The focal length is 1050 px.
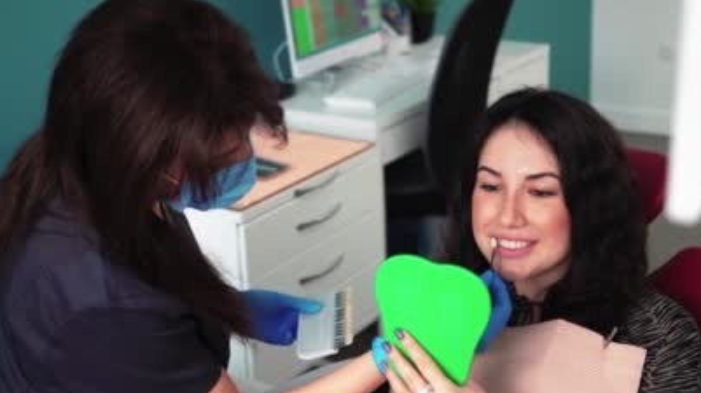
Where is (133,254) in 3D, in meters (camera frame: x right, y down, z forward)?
(-0.27, 0.07, 1.32)

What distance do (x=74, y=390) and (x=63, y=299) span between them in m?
0.12

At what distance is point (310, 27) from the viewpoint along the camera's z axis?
10.3 feet

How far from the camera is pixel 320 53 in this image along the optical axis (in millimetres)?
3173

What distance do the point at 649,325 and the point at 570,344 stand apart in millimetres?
107

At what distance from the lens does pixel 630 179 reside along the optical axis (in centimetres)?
145

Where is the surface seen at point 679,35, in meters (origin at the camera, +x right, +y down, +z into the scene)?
(0.07, -0.03, 0.21)

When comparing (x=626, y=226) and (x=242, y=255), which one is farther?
(x=242, y=255)

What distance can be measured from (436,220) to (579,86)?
7.07ft

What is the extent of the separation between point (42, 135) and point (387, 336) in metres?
0.52

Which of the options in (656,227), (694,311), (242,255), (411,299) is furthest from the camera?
(656,227)

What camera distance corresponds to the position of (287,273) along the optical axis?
8.57 feet

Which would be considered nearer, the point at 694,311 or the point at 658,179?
the point at 694,311

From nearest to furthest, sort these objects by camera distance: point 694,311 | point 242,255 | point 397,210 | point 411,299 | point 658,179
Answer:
point 411,299, point 694,311, point 658,179, point 242,255, point 397,210

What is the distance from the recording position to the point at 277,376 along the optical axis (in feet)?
8.73

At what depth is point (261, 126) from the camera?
4.38 feet

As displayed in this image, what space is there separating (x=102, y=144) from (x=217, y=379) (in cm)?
33

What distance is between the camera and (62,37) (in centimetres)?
256

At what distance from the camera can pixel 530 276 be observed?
1.47 m

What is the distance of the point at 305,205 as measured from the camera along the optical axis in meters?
2.60

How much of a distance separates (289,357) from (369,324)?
0.45 m

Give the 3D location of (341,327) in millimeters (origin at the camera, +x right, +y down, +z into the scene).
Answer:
(-13, 192, 1541)
